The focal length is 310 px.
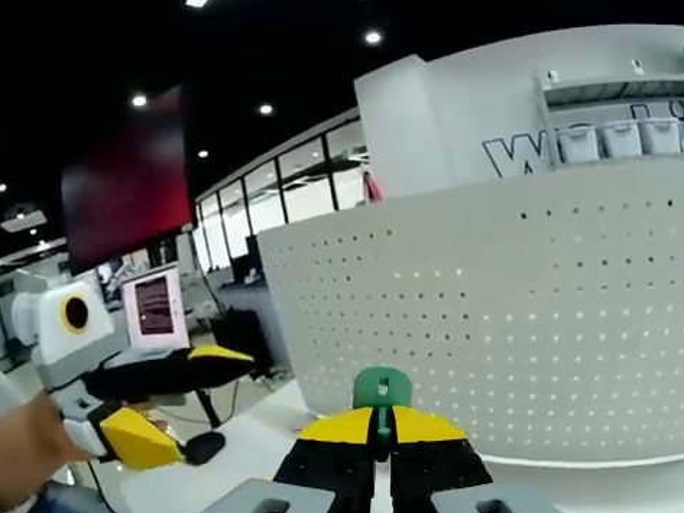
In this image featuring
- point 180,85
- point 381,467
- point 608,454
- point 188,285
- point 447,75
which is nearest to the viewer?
point 608,454

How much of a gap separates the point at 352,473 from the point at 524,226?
268 millimetres

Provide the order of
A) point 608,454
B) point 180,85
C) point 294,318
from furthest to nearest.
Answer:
1. point 180,85
2. point 294,318
3. point 608,454

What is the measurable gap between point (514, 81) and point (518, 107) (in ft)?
0.82

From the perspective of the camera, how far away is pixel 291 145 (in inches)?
174.73

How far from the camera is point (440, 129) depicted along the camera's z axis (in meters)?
2.42

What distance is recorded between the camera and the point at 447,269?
0.31 meters

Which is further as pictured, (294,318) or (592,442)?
(294,318)

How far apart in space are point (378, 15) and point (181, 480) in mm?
3163

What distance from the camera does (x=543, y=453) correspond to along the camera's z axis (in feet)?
0.88

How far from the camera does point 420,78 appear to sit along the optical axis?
2.35 meters

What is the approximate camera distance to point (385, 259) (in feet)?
1.19

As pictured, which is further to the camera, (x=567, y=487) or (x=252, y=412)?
(x=252, y=412)

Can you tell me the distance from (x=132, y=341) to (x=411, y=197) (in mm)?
961

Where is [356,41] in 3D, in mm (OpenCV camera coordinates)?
(69, -2167, 2519)

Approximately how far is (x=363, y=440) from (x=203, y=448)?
0.56m

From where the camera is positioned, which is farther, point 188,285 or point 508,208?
point 188,285

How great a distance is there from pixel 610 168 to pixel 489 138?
2497 mm

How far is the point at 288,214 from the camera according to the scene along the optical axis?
15.618 ft

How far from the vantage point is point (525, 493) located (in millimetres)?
42

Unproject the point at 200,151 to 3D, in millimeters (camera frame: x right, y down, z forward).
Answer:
(-2330, -1694, 4369)

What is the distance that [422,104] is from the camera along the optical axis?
2.39 metres

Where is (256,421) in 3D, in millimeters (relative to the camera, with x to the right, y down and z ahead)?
(-191, 343, 563)
